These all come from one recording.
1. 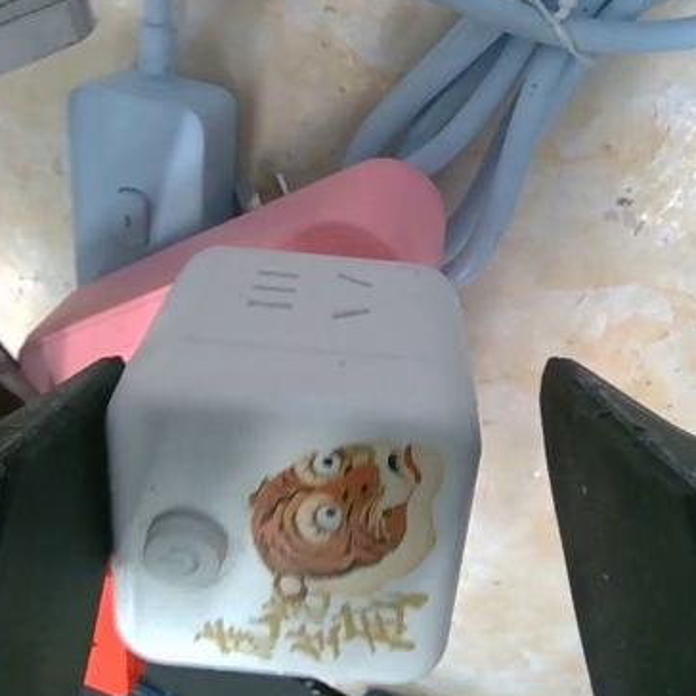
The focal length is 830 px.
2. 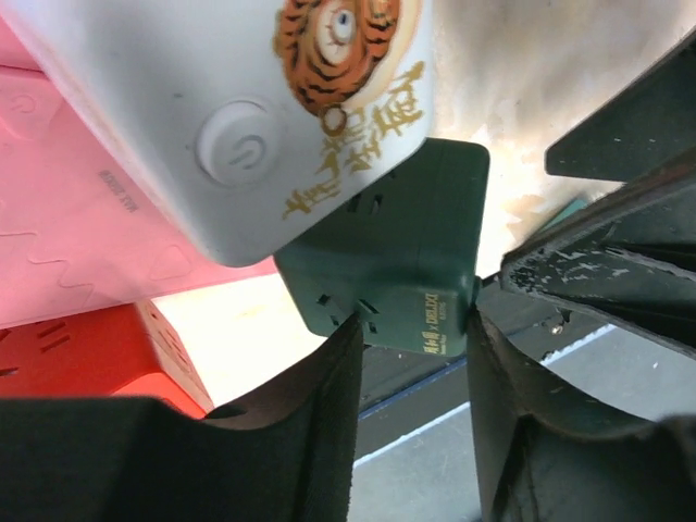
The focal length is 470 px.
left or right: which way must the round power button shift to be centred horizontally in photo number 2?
Right
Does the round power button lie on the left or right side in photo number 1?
Left
